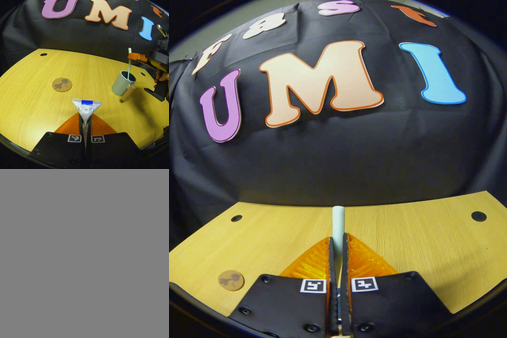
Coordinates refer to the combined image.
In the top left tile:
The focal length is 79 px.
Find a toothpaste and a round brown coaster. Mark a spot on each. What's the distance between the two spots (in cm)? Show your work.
Toothpaste: pixel (86, 108), depth ≈ 12.7 cm
Round brown coaster: pixel (62, 84), depth ≈ 31.5 cm
Difference in the image plane ≈ 10.8 cm
Depth difference = 31.5 - 12.7 = 18.8 cm
Straight-line distance = √(difference in the image plane² + depth difference²) = √(10.8² + 18.8²) = 21.7 cm
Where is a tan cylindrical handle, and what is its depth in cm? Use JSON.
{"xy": [128, 93], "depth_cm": 25.2}
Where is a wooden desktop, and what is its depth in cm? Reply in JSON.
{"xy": [27, 102], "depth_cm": 21.8}
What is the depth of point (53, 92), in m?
0.280
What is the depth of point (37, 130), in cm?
15.7
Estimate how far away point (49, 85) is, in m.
0.304
